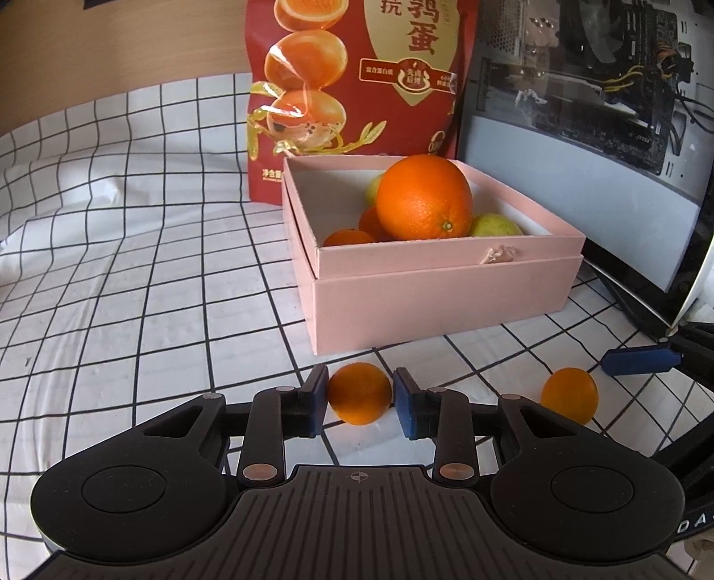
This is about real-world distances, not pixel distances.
distance point 552,112 to point 199,402:
44.8cm
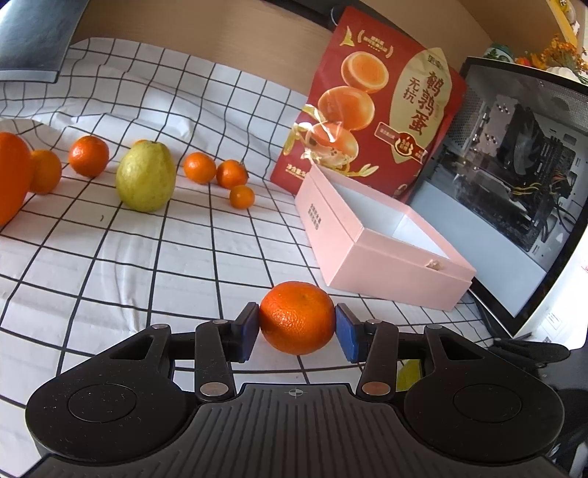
distance point 137,91 to point 173,238:
26.9cm
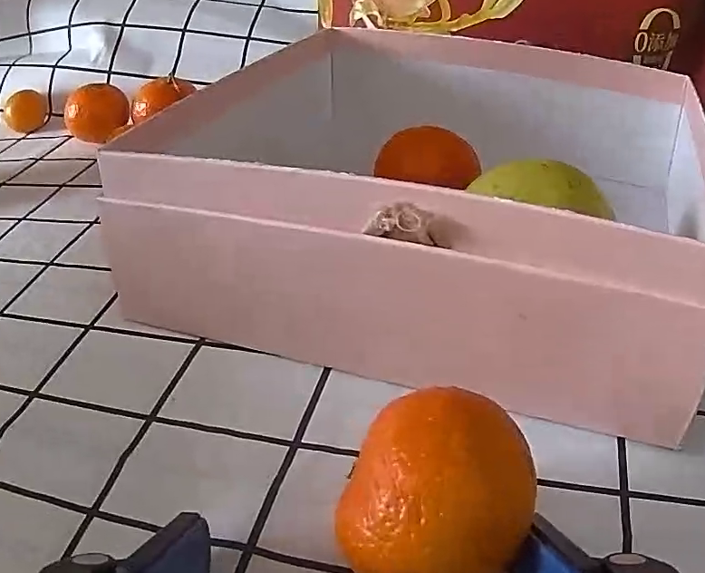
distance point 595,342 to point 526,378:
2.4cm
